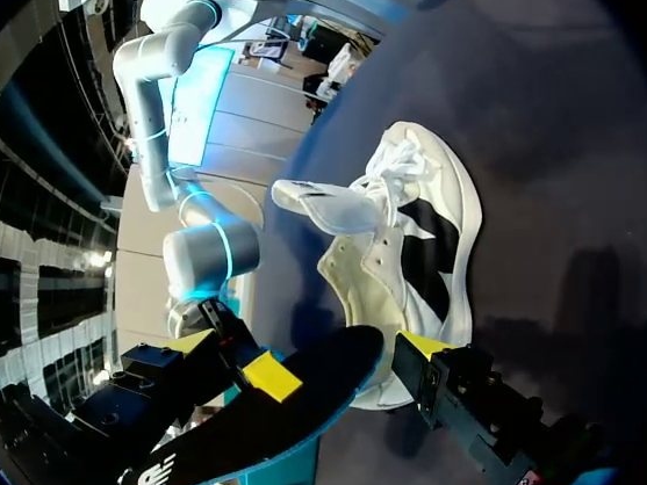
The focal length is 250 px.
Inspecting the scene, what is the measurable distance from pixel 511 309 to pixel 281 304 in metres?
0.581

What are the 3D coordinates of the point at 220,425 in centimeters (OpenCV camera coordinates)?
(-6.5, 12.0, 11.7)

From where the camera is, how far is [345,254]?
8.34 inches

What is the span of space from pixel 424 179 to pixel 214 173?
2212 millimetres

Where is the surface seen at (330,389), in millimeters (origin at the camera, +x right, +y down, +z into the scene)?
(6, 89, 130)

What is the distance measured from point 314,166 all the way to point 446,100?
39.7cm

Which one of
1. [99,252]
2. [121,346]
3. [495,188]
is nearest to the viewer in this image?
[495,188]

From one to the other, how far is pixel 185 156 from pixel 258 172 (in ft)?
2.438

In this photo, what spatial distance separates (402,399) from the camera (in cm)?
15.2

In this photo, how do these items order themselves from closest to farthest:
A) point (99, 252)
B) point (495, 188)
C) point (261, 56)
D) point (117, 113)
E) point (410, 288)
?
point (410, 288), point (495, 188), point (261, 56), point (117, 113), point (99, 252)

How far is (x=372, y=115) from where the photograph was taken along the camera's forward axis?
385 millimetres

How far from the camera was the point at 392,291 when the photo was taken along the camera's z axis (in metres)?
0.155

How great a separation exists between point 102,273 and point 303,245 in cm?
765.2

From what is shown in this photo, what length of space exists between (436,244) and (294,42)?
10.045ft

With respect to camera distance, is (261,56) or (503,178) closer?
(503,178)

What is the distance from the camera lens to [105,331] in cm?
475.8

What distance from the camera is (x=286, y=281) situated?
648 millimetres

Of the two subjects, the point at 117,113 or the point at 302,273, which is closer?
the point at 302,273

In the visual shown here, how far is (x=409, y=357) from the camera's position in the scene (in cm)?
8.8

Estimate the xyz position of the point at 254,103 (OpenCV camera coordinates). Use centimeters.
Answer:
(-74.4, -155.9, 236.0)

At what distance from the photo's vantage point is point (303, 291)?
21.16 inches

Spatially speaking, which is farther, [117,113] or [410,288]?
[117,113]

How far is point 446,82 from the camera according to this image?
233 mm
